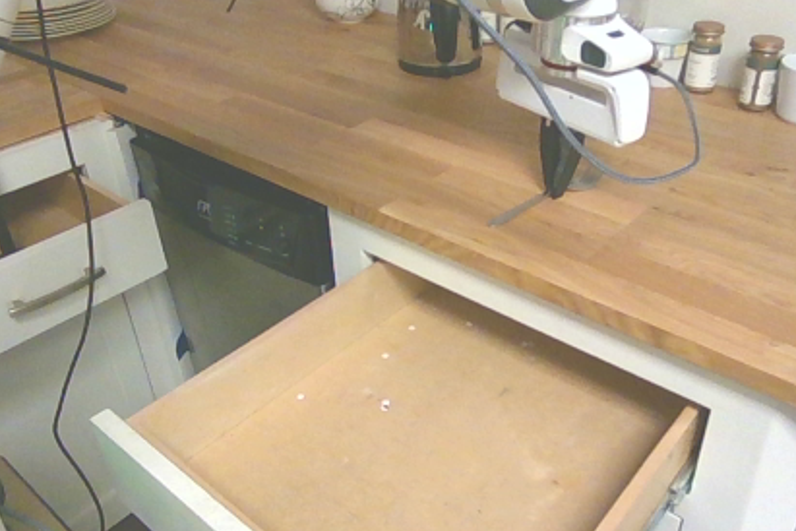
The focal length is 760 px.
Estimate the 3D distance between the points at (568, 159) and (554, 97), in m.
0.073
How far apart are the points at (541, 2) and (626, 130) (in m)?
0.168
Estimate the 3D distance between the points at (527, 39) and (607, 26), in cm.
11.1
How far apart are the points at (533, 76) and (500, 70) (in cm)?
5.3
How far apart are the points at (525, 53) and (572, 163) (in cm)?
13.5
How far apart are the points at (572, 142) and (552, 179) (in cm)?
5.9
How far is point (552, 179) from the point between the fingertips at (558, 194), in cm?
2.5
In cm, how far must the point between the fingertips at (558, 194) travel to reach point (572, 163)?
4.9
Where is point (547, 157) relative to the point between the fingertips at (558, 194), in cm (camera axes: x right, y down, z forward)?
-1.7, -4.1, -2.1
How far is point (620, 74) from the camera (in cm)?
75.2
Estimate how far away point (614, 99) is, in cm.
75.7
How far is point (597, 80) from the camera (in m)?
0.764
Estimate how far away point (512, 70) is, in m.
0.872
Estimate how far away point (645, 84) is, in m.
0.763
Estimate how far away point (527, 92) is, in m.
0.862
